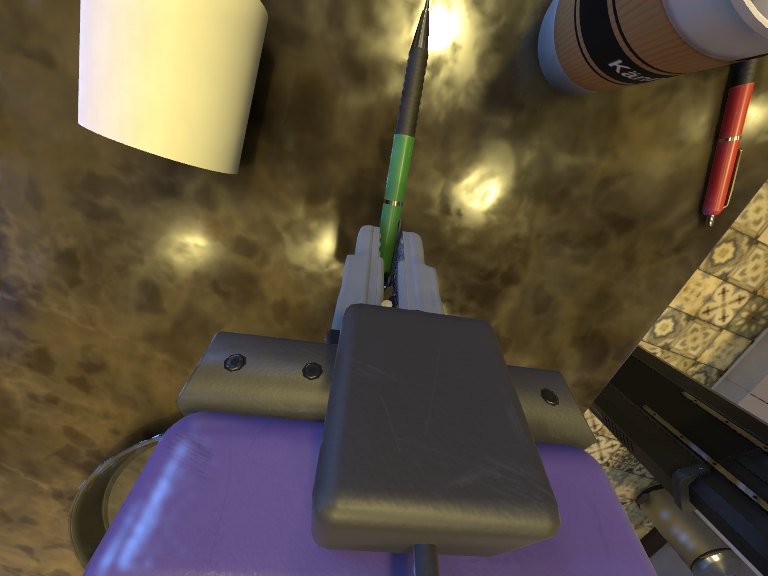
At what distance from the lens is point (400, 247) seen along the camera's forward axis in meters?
0.145

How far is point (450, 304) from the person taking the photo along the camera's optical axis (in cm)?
23.1

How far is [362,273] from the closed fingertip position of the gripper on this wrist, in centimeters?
4.7

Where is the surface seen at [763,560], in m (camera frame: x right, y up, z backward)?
(0.587, -0.421, -0.437)

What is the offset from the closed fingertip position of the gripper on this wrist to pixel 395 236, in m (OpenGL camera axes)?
(0.005, 0.007, 0.006)

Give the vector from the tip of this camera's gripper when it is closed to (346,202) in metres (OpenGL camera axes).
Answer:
(-0.028, 0.040, -0.043)

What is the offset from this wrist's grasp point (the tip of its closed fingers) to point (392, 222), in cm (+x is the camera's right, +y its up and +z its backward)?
(0.3, 1.3, 1.1)

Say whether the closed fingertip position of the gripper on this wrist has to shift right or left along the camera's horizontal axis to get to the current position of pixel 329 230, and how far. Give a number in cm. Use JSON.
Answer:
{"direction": "left", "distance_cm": 4.1}

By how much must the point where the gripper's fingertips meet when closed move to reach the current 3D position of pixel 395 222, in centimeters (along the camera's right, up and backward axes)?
(0.4, 1.3, 1.0)

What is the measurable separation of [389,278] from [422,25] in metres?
0.113

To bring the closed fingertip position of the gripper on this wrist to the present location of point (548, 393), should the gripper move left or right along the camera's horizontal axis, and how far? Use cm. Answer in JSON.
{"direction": "right", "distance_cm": 4.1}

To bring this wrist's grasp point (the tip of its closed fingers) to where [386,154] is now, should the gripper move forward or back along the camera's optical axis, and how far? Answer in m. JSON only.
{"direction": "forward", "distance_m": 0.033}

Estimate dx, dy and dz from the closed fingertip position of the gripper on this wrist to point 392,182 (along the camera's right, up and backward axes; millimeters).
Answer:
(3, 32, 17)

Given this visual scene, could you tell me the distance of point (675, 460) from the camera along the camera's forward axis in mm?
560

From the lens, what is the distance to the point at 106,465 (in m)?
0.245

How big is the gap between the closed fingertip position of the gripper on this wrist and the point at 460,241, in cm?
8.1

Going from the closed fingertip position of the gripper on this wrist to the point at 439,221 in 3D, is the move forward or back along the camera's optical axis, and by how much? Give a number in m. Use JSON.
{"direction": "forward", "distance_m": 0.050}

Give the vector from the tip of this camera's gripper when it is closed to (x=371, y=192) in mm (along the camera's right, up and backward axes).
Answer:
(-10, 46, -42)
